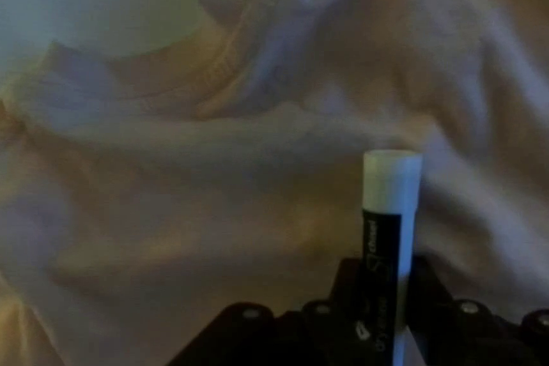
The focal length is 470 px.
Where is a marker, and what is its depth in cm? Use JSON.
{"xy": [391, 164], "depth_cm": 14.7}
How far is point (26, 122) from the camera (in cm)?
19.2
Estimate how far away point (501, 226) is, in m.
0.163
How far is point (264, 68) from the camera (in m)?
0.171
